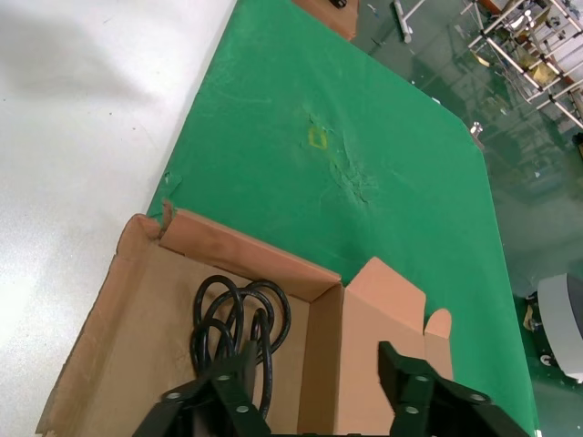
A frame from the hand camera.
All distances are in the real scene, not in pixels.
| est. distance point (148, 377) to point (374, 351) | 219 millimetres. |
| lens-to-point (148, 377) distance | 282 millimetres. |
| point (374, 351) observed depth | 369 millimetres. |
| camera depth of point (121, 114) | 375 millimetres. |
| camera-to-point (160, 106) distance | 405 millimetres. |
